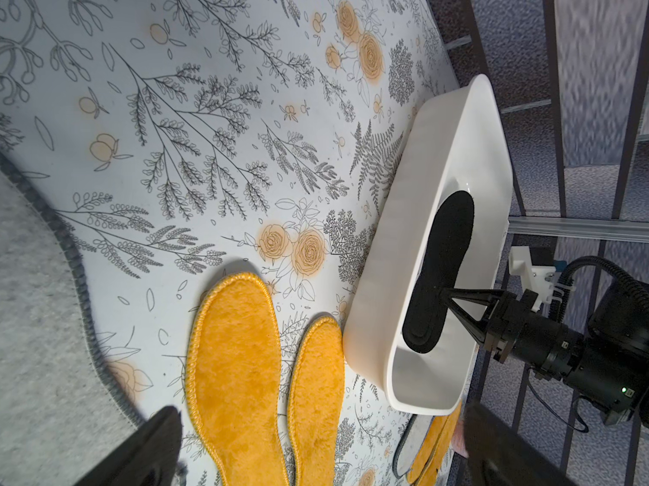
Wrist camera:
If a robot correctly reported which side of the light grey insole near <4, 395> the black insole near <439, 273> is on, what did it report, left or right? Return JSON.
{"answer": "right"}

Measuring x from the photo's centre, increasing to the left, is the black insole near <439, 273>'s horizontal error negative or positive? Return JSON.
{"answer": "negative"}

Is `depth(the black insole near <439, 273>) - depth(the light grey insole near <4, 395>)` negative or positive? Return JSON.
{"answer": "positive"}

